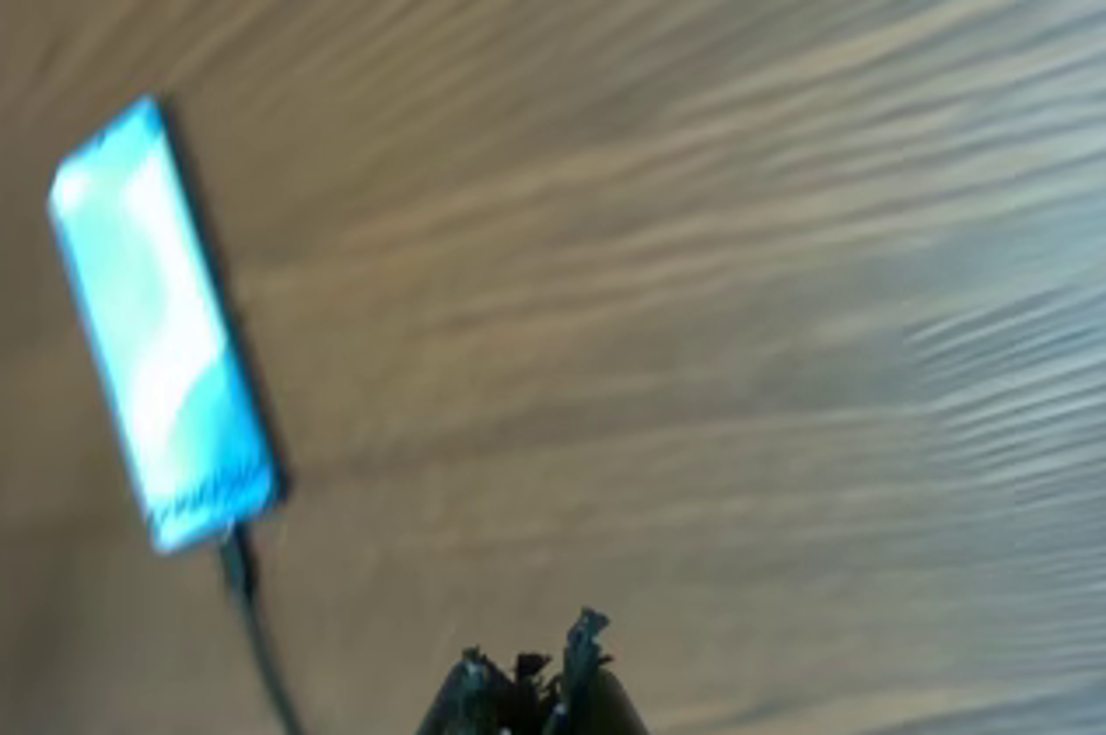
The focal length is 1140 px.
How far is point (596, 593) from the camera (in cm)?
33.8
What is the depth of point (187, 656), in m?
0.444
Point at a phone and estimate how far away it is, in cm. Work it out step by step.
Location: (120, 204)
Opposite edges: (95, 137), (224, 529)
Apparent span = √((224 − 95)² + (529 − 137)²) = 413 px
True span ≈ 15.9 cm
Depth = focal length × true span / apparent span = 1140 × 15.9 / 413 = 43.9 cm
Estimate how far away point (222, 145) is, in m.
0.412
